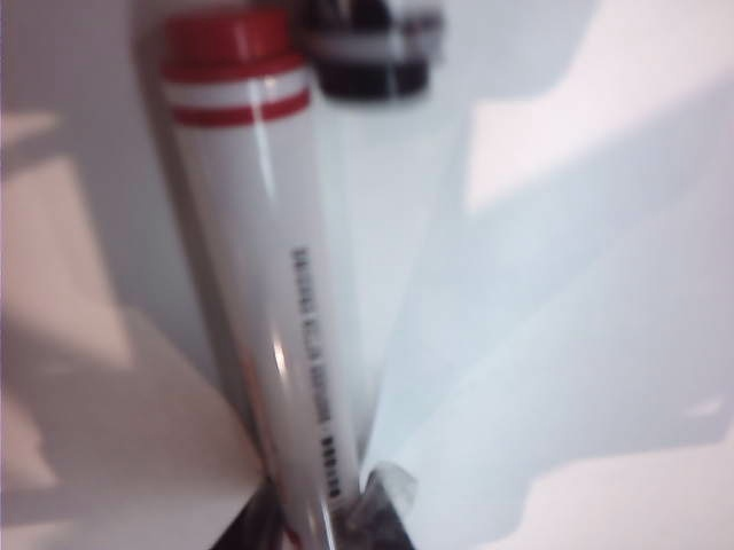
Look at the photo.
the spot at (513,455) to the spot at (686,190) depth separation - 30mm
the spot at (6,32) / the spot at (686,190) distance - 101mm
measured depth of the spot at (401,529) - 79mm
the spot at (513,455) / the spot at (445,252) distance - 58mm
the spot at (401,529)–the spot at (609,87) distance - 72mm
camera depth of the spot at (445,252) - 87mm
